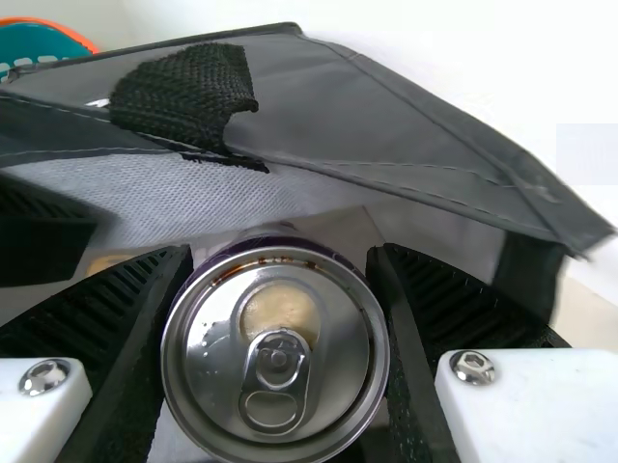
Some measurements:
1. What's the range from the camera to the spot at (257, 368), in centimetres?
around 8.8 cm
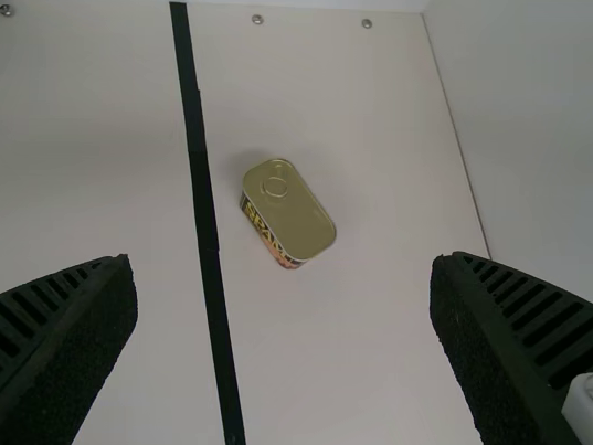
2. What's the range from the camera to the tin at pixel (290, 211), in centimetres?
around 40.2 cm
